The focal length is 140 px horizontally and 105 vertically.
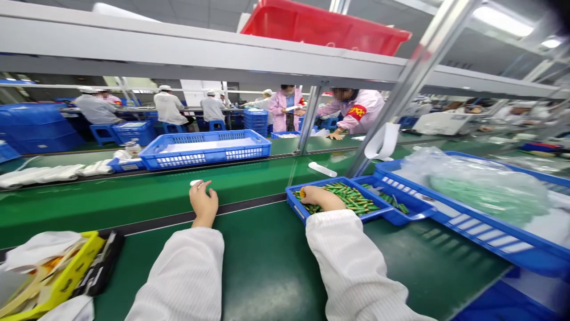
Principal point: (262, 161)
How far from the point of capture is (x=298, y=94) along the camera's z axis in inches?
70.86

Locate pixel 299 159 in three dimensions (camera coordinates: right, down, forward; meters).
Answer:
(0.233, -0.015, 0.889)

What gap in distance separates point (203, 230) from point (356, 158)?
548 millimetres

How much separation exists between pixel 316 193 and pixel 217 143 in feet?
2.814

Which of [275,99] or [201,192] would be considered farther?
[275,99]

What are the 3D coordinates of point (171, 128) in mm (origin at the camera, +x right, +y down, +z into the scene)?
(-2226, -1052, 3389)

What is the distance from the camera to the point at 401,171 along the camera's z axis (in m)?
0.578

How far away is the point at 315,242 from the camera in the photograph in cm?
25.1

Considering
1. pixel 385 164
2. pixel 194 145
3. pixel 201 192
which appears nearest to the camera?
pixel 201 192

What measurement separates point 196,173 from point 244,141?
49.3 centimetres

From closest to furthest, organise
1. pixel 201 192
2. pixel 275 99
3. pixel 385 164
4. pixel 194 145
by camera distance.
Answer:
1. pixel 201 192
2. pixel 385 164
3. pixel 194 145
4. pixel 275 99

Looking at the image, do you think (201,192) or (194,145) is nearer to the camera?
(201,192)

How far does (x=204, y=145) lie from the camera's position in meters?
0.961

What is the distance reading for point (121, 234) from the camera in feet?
1.137

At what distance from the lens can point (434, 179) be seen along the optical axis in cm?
52.5

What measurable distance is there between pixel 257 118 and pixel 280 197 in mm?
2978

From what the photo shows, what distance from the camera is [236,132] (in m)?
1.041

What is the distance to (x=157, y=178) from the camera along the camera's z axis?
2.167ft

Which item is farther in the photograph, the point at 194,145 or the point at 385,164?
the point at 194,145

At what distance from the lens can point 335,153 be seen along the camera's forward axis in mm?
1542

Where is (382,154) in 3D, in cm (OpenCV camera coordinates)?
(34.1, -2.4, 39.6)

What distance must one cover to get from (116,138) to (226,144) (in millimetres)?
3116

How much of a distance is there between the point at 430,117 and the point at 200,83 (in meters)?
5.154
